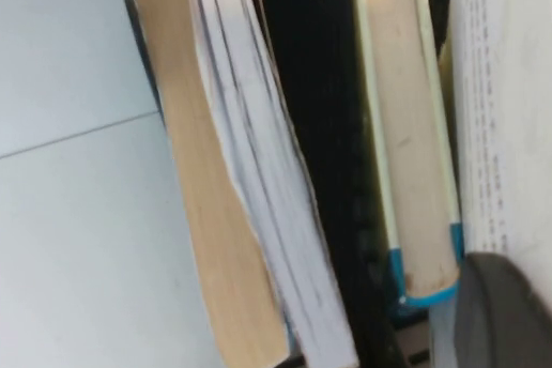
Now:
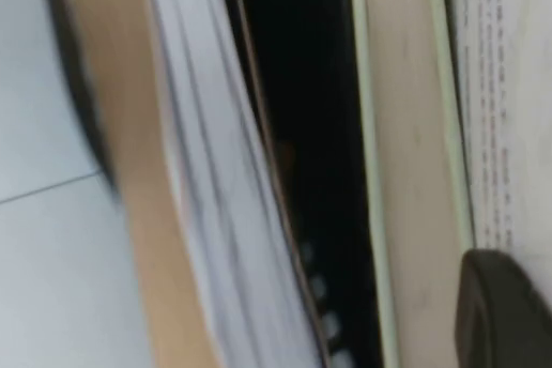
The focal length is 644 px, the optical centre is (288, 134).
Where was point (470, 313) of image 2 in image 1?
on the gripper
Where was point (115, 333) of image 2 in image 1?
[103, 281]
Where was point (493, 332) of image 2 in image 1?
on the gripper
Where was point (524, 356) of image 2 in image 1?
on the gripper
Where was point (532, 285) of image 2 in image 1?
on the gripper
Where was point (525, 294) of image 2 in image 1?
on the gripper
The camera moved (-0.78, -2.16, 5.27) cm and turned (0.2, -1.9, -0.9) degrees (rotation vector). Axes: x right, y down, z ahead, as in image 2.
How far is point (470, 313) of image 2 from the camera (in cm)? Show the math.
Same point in image 1: it moves with the camera, so can't triangulate
Depth by eye: about 10.3 cm
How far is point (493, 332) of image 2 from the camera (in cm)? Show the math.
Same point in image 1: it moves with the camera, so can't triangulate
Depth by eye: about 8.4 cm
